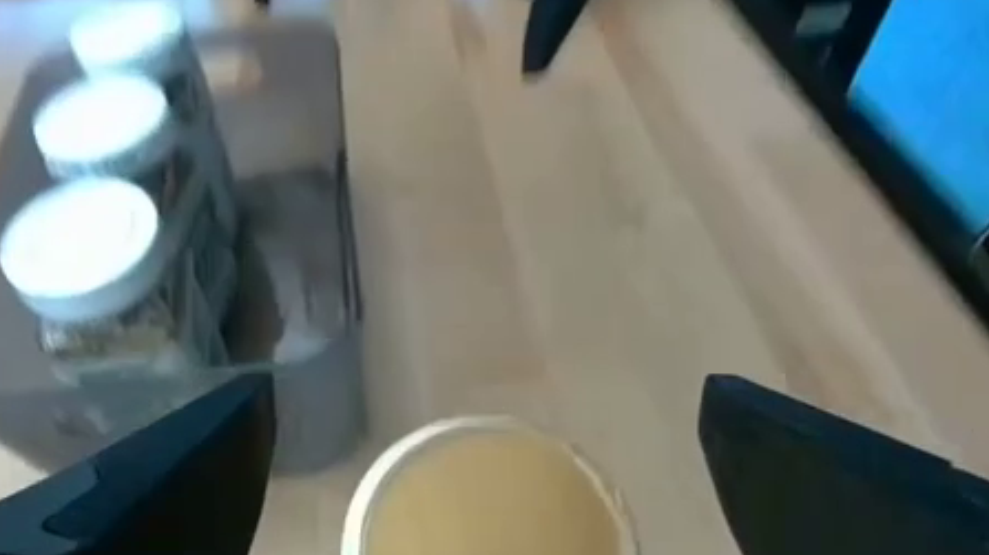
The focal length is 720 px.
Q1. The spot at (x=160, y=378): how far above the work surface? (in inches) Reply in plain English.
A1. Its height is 3.0 inches.

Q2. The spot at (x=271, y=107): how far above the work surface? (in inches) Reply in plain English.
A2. It's 1.6 inches up.

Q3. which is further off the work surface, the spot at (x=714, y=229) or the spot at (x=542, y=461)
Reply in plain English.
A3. It's the spot at (x=542, y=461).

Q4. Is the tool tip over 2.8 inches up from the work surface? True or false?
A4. True.

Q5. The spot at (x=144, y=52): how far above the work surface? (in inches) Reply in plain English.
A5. Its height is 4.3 inches.

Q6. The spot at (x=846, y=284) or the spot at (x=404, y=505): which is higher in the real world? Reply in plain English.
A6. It's the spot at (x=404, y=505).

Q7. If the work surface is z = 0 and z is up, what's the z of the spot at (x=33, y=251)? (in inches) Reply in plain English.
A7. It's 4.4 inches up.

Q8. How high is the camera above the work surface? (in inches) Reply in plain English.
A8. It's 9.9 inches up.

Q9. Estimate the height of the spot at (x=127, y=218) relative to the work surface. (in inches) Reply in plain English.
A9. Its height is 4.4 inches.

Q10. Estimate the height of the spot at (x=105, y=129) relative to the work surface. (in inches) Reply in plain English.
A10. Its height is 4.4 inches.

